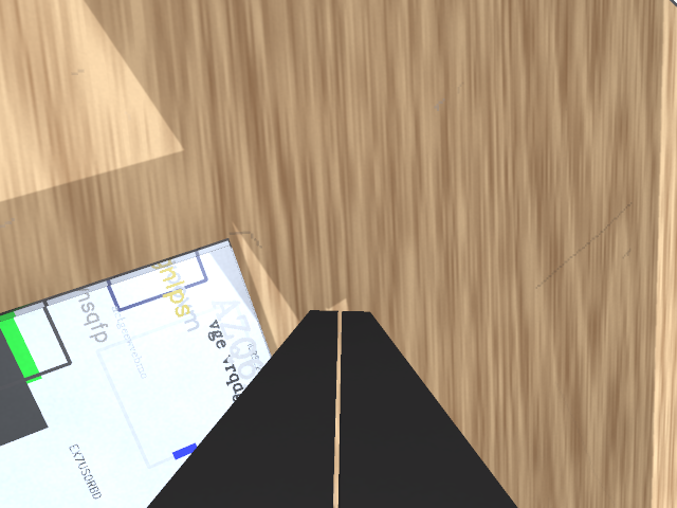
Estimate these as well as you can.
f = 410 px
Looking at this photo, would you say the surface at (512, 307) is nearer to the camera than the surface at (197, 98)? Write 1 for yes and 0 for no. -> 0
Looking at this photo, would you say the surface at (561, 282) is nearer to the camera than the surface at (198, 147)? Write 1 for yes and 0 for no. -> 0
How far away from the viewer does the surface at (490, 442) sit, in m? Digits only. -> 0.122
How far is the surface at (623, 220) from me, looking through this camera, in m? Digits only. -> 0.126
